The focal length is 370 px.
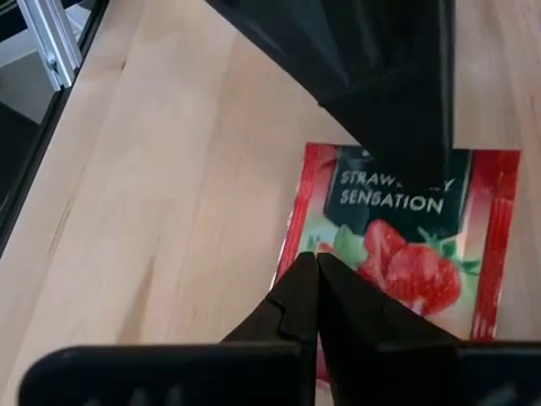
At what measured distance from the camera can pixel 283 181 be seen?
14.1cm

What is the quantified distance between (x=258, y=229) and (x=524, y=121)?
94 mm

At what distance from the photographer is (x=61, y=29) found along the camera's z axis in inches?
10.61

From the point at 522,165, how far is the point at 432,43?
0.182 feet

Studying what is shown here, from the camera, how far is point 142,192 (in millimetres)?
181

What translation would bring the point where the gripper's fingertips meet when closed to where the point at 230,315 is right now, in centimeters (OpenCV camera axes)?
(-2.9, 2.0, 2.0)

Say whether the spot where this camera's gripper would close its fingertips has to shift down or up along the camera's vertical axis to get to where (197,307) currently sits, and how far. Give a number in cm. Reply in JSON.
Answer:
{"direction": "down", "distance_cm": 2.0}

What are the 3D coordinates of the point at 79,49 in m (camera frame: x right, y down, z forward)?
(-0.146, -0.118, 0.284)

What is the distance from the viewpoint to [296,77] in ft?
0.280

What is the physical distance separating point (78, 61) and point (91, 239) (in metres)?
0.163

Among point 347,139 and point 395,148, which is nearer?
point 395,148

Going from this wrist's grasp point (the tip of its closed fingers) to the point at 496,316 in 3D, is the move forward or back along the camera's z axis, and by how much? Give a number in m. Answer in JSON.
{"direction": "back", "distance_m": 0.018}

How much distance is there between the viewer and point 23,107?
0.970ft

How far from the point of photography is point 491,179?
10.3cm

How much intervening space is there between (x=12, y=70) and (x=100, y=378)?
1.312 feet

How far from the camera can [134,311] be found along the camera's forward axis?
151mm

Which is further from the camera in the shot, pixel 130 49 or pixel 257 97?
pixel 130 49

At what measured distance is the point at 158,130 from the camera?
19.5 cm

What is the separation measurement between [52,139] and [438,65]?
0.253 m

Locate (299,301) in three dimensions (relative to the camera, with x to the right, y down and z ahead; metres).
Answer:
(0.006, 0.020, 0.073)

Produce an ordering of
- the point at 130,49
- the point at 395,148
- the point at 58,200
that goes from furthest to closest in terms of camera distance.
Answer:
1. the point at 130,49
2. the point at 58,200
3. the point at 395,148

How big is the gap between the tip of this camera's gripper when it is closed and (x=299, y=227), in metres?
0.020

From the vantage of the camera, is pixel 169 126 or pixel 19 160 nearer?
pixel 169 126

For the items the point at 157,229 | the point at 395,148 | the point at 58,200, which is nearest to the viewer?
the point at 395,148

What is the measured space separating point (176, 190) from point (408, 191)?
0.103 meters

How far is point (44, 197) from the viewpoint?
0.732 ft

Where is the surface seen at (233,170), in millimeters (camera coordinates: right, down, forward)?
(-15, -14, 156)
